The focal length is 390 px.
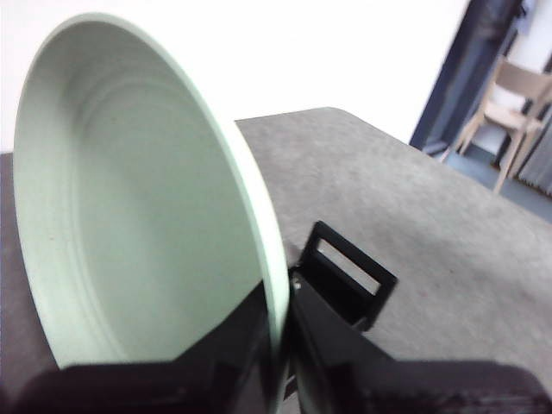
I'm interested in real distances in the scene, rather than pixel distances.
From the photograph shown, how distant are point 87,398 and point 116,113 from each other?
0.504 feet

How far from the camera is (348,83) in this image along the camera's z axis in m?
1.134

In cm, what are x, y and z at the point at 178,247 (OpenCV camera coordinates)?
(-4.7, 1.8, 17.6)

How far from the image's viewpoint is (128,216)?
0.197 m

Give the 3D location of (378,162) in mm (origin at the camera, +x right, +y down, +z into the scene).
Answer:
(215, -101, 882)

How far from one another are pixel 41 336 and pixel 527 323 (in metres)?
0.596

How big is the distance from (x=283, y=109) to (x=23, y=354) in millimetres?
786

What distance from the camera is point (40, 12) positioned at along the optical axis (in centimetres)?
53.4

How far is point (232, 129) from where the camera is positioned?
10.5 cm

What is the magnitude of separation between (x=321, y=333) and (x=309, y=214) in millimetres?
562

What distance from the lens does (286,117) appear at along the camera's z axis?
3.211 feet

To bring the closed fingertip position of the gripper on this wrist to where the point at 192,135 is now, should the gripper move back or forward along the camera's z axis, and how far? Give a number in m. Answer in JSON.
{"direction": "forward", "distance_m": 0.029}

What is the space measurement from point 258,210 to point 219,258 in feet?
0.200

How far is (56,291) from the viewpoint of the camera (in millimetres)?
224

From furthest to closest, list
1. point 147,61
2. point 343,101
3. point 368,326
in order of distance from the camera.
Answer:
point 343,101
point 368,326
point 147,61

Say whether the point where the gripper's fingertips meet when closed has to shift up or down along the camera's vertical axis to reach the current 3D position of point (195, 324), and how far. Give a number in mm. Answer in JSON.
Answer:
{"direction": "down", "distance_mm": 23}

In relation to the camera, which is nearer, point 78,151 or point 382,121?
point 78,151

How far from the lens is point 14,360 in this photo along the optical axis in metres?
0.343

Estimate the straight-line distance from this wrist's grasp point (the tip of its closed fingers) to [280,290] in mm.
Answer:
19

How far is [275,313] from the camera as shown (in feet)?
0.339

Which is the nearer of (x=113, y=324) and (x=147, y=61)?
(x=147, y=61)

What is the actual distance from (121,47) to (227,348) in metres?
0.127

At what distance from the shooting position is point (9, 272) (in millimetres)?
422

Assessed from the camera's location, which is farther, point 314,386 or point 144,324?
point 144,324

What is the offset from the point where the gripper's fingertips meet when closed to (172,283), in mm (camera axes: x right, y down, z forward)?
(-52, 6, 60)

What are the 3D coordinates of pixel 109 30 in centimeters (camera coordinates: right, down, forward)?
(-6.6, -6.7, 14.9)

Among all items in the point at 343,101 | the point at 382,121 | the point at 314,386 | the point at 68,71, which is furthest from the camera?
the point at 382,121
